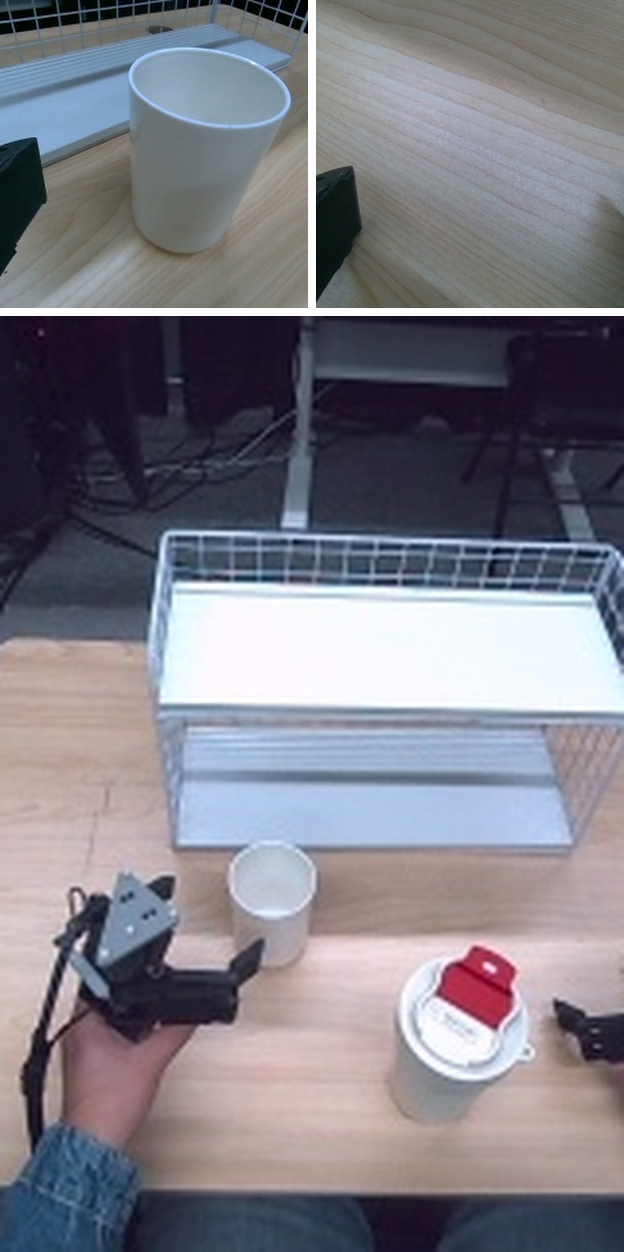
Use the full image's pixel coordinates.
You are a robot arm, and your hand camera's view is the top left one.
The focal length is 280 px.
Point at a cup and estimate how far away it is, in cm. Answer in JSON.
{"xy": [207, 148], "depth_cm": 11.2}
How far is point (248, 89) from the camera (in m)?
0.153
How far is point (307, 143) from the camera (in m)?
0.276
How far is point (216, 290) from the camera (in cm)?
16.2
